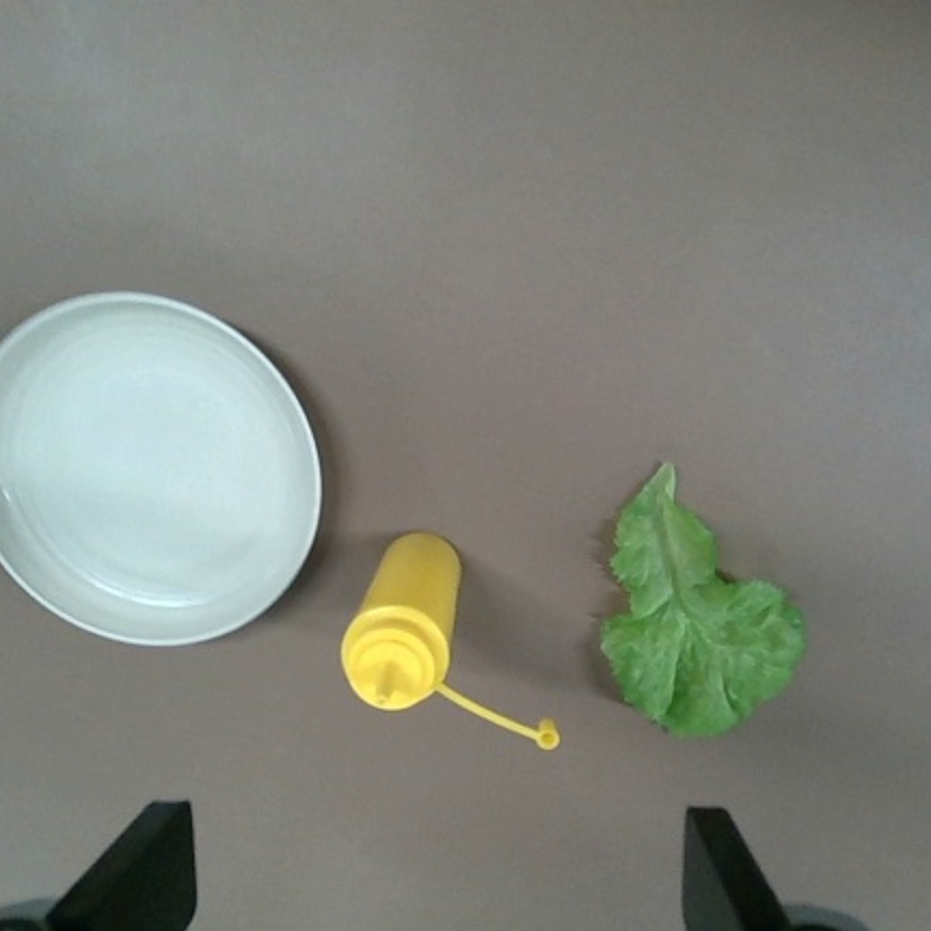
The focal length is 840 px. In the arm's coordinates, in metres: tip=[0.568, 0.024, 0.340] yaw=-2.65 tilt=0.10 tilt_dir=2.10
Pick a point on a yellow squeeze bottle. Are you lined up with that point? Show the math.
Yellow squeeze bottle: pixel (398, 636)
Going straight down, the gripper lands at: (476, 501)
Offset right in the image: about -0.031 m
Offset up in the image: about -0.030 m
Image right, in the arm's axes = (cos(yaw), sin(yaw)) = (cos(-2.65), sin(-2.65)) = (-0.882, -0.472)
Image up, in the arm's axes = (-sin(yaw), cos(yaw)) = (0.472, -0.882)
Move = offset right * image right + offset up * image up = -0.031 * (-0.882, -0.472) + (-0.030) * (0.472, -0.882) = (0.013, 0.041) m
New position = tip + move = (0.568, 0.024) + (0.013, 0.041) = (0.581, 0.065) m
Distance to move = sqrt(0.013^2 + 0.041^2) = 0.043 m
Lined up (within 0.02 m)? 0.043 >= 0.02, so no
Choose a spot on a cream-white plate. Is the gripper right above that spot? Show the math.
Cream-white plate: pixel (139, 452)
Going straight down, the gripper lands at: (476, 501)
Offset right in the image: about -0.194 m
Offset up in the image: about 0.032 m
Image right, in the arm's axes = (cos(yaw), sin(yaw)) = (cos(-2.65), sin(-2.65)) = (-0.882, -0.472)
Image up, in the arm's axes = (-sin(yaw), cos(yaw)) = (0.472, -0.882)
Move = offset right * image right + offset up * image up = -0.194 * (-0.882, -0.472) + 0.032 * (0.472, -0.882) = (0.186, 0.063) m
New position = tip + move = (0.568, 0.024) + (0.186, 0.063) = (0.754, 0.087) m
Distance to move = sqrt(0.186^2 + 0.063^2) = 0.196 m
Lined up (within 0.02 m)? 0.196 >= 0.02, so no
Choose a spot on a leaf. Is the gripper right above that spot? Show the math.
Leaf: pixel (705, 646)
Going straight down, the gripper lands at: (476, 501)
Offset right in the image: about 0.135 m
Offset up in the image: about -0.086 m
Image right, in the arm's axes = (cos(yaw), sin(yaw)) = (cos(-2.65), sin(-2.65)) = (-0.882, -0.472)
Image up, in the arm's axes = (-sin(yaw), cos(yaw)) = (0.472, -0.882)
Move = offset right * image right + offset up * image up = 0.135 * (-0.882, -0.472) + (-0.086) * (0.472, -0.882) = (-0.160, 0.012) m
New position = tip + move = (0.568, 0.024) + (-0.160, 0.012) = (0.408, 0.036) m
Distance to move = sqrt((-0.160)^2 + 0.012^2) = 0.160 m
Lined up (within 0.02 m)? 0.160 >= 0.02, so no
